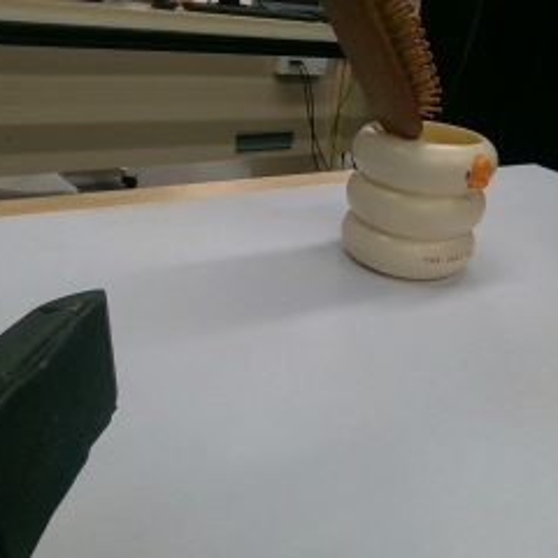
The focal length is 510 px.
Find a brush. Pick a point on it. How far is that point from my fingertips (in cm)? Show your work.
Where the fingertips would meet: at (337, 308), depth ≈ 11.2 cm
Brush: at (391, 59), depth ≈ 29.1 cm
Forward = object depth - fingertip depth = 29.1 - 11.2 = 17.9 cm
Right of the fingertips ≈ 4.8 cm
Down from the fingertips ≈ -13.4 cm
Distance = √(forward² + right² + down²) = √(17.9² + 4.8² + (-13.4)²) = 22.9 cm
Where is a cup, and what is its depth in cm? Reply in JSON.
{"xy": [419, 201], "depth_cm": 33.7}
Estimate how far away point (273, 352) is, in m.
0.28
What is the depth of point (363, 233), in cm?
36.6
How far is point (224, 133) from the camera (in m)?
1.58
